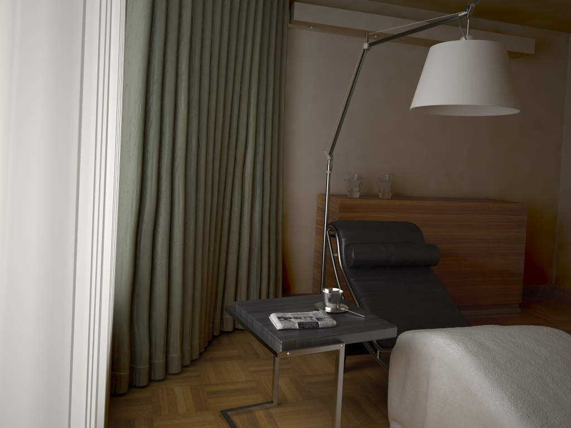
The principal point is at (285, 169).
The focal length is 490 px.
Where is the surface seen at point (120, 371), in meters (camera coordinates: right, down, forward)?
(-0.77, 0.95, 2.31)

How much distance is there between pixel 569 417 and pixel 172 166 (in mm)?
1948

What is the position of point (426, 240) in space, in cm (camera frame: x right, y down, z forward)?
(107, 54, 373)

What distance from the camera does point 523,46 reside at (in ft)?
13.7

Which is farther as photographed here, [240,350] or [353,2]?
[353,2]

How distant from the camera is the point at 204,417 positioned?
2182 millimetres

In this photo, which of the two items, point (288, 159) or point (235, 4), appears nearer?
point (235, 4)

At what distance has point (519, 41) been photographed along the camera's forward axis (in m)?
4.17

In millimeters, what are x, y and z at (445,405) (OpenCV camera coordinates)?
(583, 863, 1798)

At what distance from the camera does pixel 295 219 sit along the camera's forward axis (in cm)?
387

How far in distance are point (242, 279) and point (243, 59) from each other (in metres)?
1.43

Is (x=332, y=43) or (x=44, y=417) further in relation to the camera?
(x=332, y=43)

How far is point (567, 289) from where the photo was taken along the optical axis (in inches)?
178

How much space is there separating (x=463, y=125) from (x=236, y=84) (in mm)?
2247

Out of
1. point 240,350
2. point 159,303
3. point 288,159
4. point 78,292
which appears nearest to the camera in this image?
point 78,292

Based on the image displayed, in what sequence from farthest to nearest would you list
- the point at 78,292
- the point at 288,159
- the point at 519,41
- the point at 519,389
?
the point at 519,41 > the point at 288,159 > the point at 519,389 > the point at 78,292

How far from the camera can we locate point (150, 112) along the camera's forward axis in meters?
2.37

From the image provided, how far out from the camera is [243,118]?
10.3 feet

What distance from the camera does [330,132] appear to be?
393cm

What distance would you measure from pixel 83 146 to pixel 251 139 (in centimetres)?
274

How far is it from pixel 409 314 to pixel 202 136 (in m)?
1.46

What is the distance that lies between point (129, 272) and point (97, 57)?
1973mm

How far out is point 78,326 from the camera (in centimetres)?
50
